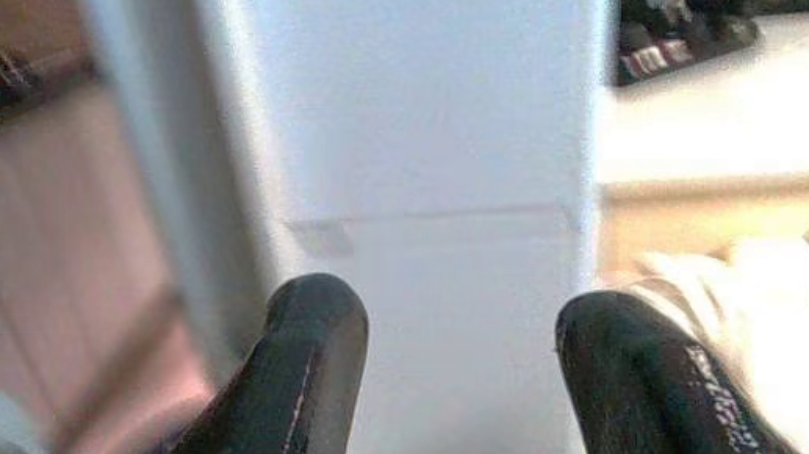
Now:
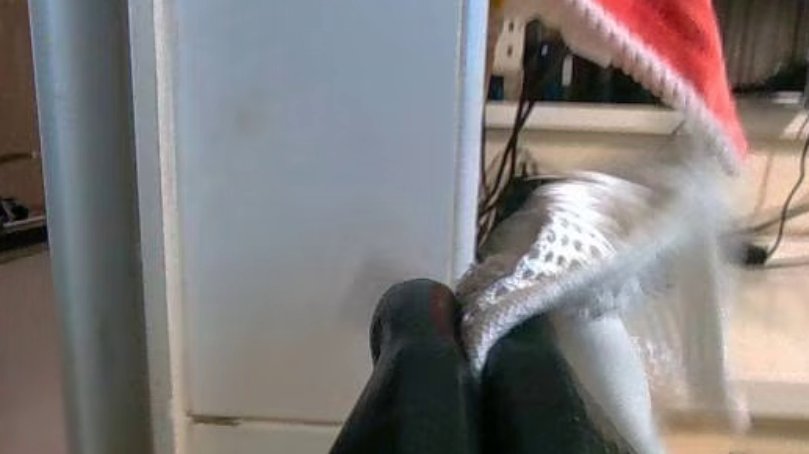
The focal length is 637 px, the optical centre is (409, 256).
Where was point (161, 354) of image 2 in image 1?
[245, 155]
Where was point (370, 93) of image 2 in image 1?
out of view
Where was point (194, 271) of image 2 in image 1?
[266, 51]
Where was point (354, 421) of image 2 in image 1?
on the gripper
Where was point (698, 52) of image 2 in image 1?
out of view
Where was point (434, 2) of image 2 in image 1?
out of view
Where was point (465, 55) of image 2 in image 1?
out of view
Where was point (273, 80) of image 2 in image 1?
out of view
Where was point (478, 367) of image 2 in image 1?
on the gripper
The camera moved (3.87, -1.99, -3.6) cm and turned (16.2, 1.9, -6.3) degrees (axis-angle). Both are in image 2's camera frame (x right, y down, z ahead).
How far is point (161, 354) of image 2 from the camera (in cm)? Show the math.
In image 1: (245, 155)
Lens distortion: small
With the camera's turn undone = (245, 155) rotated by (-16.2, -1.9, 6.3) degrees = (226, 317)
Parallax in x = 226 - 161 = 65 px
Pixels from centre = 226 - 409 = -183 px
Depth = (focal length * move right - pixels from centre * move ahead) / parallax = (637 * 3.87 - (-183) * (-3.6)) / 65 = (2465.19 - 658.8) / 65 = 1806.39 / 65 = 27.8 cm
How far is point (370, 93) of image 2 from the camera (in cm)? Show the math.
In image 1: out of view, so can't triangulate
Estimated depth ~ 26.5 cm
